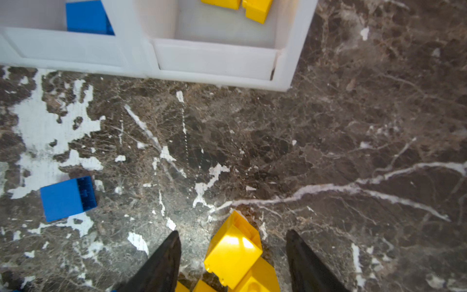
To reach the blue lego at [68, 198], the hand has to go left.
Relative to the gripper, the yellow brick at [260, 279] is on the right.
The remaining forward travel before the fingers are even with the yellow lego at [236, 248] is 2 cm.
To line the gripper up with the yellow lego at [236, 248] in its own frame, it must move 4 cm down.
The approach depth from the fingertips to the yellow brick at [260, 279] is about 1 cm.
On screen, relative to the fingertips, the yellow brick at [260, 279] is lower.
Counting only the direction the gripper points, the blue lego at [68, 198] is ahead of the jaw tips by 6 cm.
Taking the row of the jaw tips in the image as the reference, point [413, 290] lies below it.
